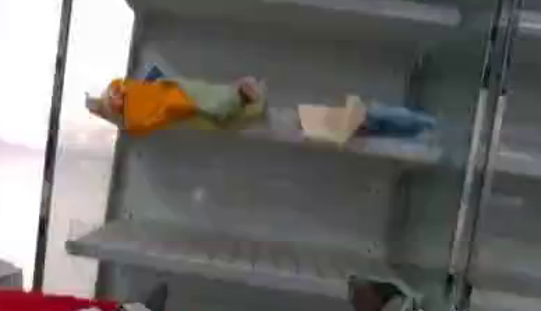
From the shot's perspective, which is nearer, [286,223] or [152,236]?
[152,236]

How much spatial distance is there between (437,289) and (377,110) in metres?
0.451

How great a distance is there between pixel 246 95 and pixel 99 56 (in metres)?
0.872

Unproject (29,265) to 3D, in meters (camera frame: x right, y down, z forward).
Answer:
(-0.945, 0.430, 1.737)

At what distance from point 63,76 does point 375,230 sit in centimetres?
102.3

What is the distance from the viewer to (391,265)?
1421mm

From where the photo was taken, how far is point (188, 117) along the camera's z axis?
3.750 feet

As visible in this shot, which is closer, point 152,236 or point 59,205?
point 59,205

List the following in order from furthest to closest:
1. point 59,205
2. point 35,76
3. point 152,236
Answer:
point 35,76, point 152,236, point 59,205

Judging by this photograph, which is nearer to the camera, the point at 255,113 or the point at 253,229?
the point at 255,113

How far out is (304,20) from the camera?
132.1 cm

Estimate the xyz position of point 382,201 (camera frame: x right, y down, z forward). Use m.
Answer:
(0.361, 0.150, 1.501)

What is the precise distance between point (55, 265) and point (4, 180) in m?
0.526

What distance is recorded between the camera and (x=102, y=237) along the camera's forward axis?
3.905 feet

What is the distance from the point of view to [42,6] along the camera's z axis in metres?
1.753

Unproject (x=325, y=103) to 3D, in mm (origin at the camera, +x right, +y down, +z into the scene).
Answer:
(177, -164, 1529)

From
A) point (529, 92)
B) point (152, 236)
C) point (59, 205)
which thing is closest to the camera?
point (59, 205)

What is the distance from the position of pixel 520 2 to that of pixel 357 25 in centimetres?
40.7

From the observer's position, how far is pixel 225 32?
153.3cm

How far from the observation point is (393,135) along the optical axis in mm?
1198

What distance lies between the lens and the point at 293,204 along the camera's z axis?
1.503 meters

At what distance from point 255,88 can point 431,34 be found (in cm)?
51.4

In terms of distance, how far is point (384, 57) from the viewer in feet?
5.000
